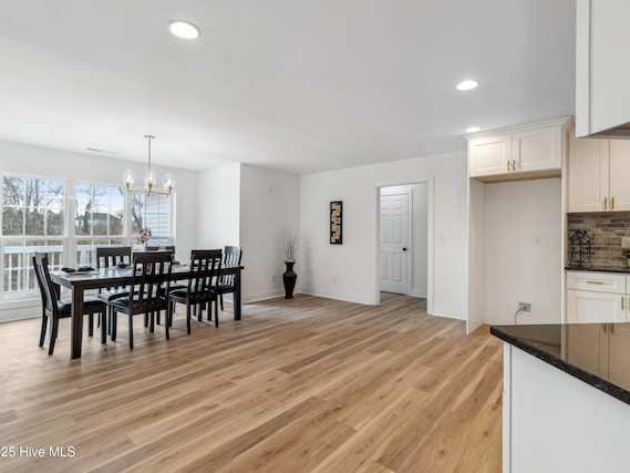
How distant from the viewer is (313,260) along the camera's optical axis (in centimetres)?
680

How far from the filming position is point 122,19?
2.02 metres

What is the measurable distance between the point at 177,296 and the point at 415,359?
298cm

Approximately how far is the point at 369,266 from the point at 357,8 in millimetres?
4516

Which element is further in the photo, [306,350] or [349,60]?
[306,350]

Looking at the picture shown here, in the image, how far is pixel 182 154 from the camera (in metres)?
5.35

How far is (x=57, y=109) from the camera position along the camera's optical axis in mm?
3456

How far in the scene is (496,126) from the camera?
3700mm

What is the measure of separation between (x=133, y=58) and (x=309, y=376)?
281cm

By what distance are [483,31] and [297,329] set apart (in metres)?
3.59

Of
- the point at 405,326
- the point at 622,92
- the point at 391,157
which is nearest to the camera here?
the point at 622,92

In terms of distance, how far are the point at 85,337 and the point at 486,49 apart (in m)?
4.93

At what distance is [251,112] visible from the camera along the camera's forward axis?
348 centimetres

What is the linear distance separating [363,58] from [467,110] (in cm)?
146

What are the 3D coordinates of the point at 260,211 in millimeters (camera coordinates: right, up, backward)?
(-982, 465, -6243)

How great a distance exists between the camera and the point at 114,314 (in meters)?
3.95

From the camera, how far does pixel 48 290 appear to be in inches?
139

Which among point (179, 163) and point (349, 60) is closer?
point (349, 60)

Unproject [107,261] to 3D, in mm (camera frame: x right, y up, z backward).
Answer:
(-2844, -352, -4790)

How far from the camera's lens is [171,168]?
6.41m

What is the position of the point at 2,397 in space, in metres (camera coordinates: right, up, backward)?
(-2.30, -1.19, -2.60)

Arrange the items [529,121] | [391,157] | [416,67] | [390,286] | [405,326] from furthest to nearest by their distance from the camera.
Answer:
[390,286] → [391,157] → [405,326] → [529,121] → [416,67]
